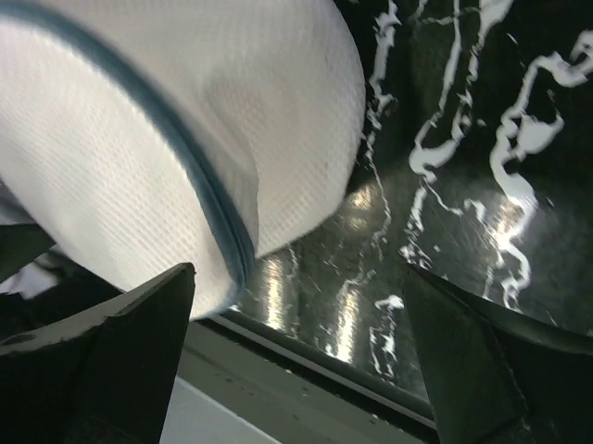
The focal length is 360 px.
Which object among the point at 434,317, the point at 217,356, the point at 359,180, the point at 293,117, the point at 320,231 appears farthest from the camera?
the point at 217,356

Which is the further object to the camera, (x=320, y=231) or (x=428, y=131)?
(x=320, y=231)

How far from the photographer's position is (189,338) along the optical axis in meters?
0.408

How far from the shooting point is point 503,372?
0.248 ft

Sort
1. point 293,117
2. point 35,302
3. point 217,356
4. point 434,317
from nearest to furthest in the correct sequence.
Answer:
point 434,317
point 293,117
point 217,356
point 35,302

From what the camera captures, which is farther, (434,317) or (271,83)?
(271,83)

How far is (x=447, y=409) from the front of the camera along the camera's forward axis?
4.13 inches

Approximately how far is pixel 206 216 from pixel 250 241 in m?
0.023

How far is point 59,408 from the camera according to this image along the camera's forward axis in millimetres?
68

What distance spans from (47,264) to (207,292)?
48.3cm

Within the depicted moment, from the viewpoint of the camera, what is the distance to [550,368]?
6.1 centimetres

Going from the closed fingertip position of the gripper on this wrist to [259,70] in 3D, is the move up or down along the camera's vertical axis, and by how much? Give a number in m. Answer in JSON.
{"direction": "up", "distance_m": 0.082}

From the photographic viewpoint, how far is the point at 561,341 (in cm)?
7.0

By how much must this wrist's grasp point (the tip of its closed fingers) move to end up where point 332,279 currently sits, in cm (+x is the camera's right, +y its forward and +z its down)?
(2.5, 11.6, 2.0)

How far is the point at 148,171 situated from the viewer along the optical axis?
13.2 cm

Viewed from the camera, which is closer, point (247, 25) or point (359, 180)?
point (247, 25)

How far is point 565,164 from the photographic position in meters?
0.164

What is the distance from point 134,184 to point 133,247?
36mm

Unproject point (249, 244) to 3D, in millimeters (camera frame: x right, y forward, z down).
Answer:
(-20, 146, 8)

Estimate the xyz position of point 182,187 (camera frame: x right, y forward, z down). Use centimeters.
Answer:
(-4.2, 12.8, -1.4)

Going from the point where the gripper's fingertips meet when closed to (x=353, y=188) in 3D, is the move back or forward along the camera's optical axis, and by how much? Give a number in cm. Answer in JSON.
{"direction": "forward", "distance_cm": 7.6}

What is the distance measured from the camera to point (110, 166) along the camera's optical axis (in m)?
0.141

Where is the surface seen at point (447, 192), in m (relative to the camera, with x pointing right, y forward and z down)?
(0.080, 0.197, -0.018)

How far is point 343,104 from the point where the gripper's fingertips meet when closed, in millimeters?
87

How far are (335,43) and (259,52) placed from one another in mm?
42

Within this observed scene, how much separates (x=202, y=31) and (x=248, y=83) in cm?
2.4

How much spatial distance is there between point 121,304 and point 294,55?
119 millimetres
